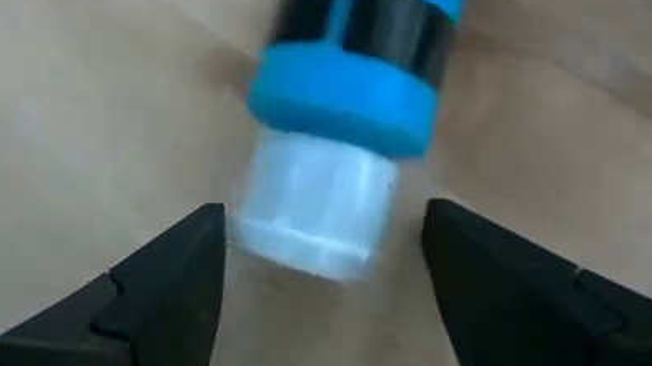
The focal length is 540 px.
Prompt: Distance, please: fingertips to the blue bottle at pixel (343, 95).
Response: Right now, the blue bottle at pixel (343, 95) is 0.035 m from the gripper tips.

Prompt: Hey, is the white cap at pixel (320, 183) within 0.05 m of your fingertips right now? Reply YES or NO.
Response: YES.

